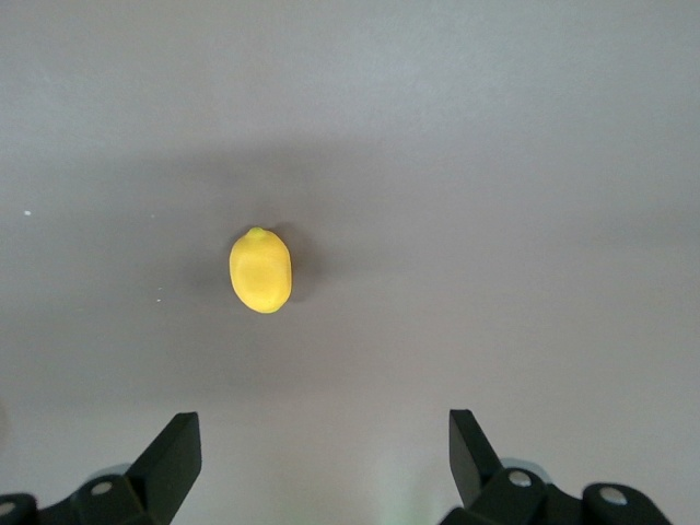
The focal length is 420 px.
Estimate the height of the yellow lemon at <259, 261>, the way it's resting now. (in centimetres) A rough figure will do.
Approx. 5 centimeters
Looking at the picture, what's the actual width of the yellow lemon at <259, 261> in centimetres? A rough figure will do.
Approx. 6 centimeters
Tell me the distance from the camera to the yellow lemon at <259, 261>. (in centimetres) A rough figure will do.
Approx. 41 centimeters
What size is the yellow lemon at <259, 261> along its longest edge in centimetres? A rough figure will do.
Approx. 9 centimeters
